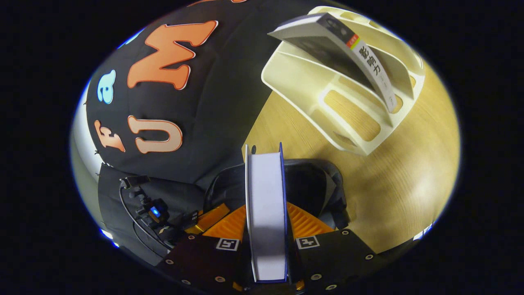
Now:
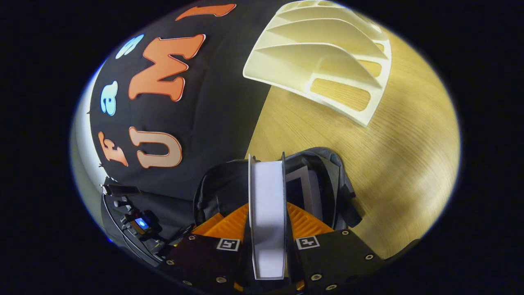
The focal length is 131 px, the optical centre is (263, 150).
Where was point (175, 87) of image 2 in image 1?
[179, 75]
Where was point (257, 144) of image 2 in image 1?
[258, 134]
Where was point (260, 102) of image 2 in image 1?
[267, 94]
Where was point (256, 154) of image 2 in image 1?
[257, 144]
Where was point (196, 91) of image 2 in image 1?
[202, 80]
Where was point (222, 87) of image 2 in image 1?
[230, 76]
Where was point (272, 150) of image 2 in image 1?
[273, 146]
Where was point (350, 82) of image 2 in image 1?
[365, 107]
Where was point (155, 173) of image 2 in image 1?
[153, 158]
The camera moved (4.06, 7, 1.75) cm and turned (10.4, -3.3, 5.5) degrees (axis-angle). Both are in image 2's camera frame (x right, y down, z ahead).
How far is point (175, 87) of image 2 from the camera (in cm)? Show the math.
Same point in image 1: (179, 75)
Lens distortion: too large to triangulate
Depth ≈ 38.1 cm
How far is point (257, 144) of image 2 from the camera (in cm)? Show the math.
Same point in image 1: (258, 134)
Lens distortion: small
Corrected for the turn = (258, 134) rotated by (-10.4, 3.3, -5.5) degrees = (265, 158)
Shift in y = 158 − 144 = 14 px
Pixels from centre = 158 − 150 = 8 px
Depth = (focal length × move down − pixels from centre × move ahead) ÷ shift = (131 × 7 − 8 × 1.75) ÷ 14 = (917 − 14) ÷ 14 = 903 ÷ 14 = 64.5 cm
